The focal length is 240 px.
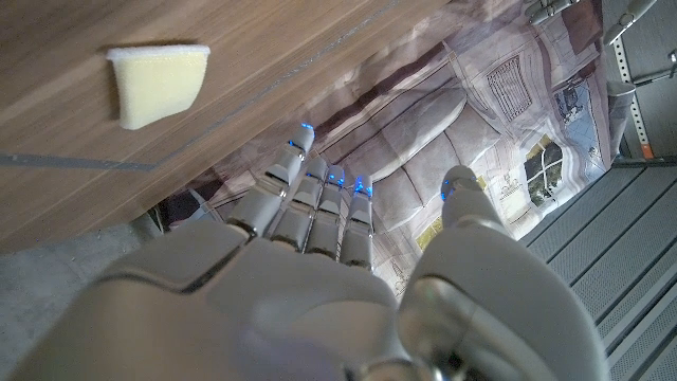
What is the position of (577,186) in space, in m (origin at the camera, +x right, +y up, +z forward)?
(0.981, 0.046, 0.991)

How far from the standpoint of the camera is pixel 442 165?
77.5cm

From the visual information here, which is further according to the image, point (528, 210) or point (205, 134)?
point (528, 210)

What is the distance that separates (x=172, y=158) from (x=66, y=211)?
0.524 ft

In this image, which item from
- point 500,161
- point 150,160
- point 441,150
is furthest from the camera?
point 500,161

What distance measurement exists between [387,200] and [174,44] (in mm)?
608

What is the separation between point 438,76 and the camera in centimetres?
81.1

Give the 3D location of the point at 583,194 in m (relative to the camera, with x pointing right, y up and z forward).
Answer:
(1.979, 0.034, 1.946)

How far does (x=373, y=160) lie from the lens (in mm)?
718

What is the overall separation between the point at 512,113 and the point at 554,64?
0.24 meters

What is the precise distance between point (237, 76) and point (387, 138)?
48.7 cm

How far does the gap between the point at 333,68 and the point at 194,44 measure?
43.3 cm

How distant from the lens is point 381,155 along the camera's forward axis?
2.370 ft

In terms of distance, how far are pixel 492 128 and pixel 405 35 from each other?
416mm

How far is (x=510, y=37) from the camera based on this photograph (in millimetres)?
841

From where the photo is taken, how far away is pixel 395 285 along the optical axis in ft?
2.78

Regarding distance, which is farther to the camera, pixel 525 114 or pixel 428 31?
pixel 525 114

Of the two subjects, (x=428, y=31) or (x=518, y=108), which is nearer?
(x=428, y=31)

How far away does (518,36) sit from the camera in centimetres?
84.5

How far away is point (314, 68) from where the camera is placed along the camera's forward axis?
518 mm

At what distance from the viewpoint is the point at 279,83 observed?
45.7 centimetres

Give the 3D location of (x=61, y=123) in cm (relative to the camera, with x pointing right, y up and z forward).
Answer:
(-25.6, 6.3, 21.6)

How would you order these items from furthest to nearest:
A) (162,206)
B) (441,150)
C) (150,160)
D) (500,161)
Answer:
(500,161), (441,150), (162,206), (150,160)
